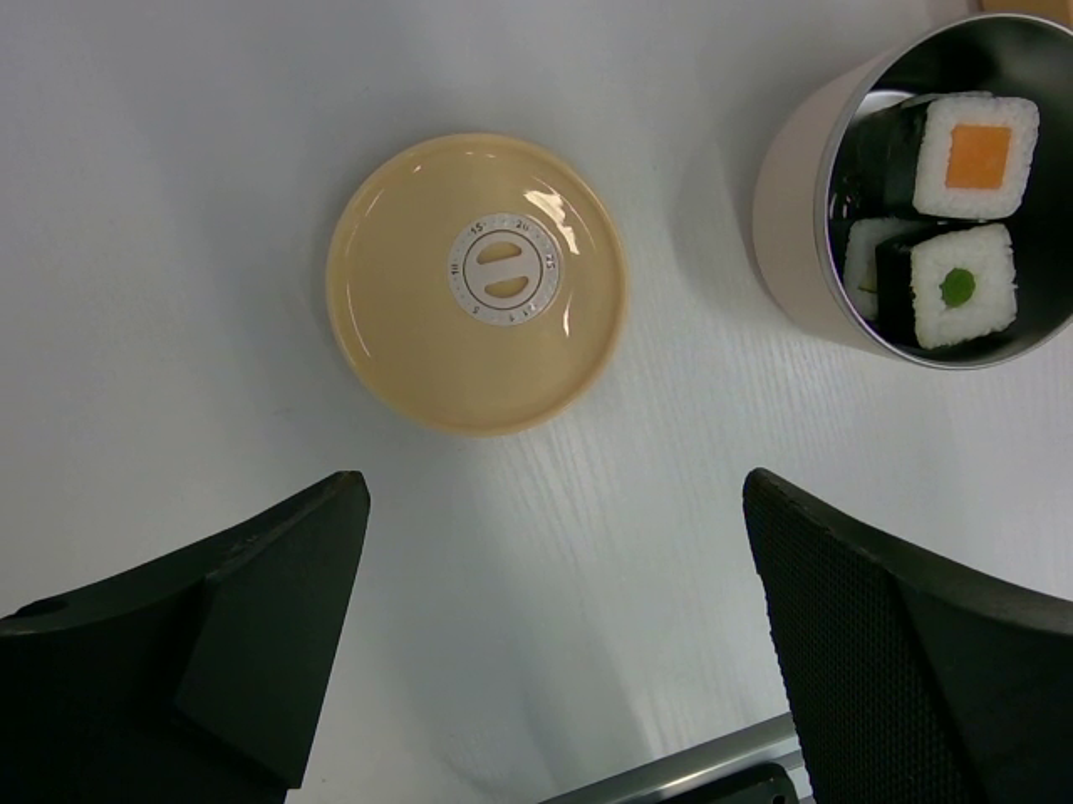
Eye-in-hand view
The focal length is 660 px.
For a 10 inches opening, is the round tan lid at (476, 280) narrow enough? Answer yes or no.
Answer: yes
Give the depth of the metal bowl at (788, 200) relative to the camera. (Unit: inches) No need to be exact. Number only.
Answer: 9
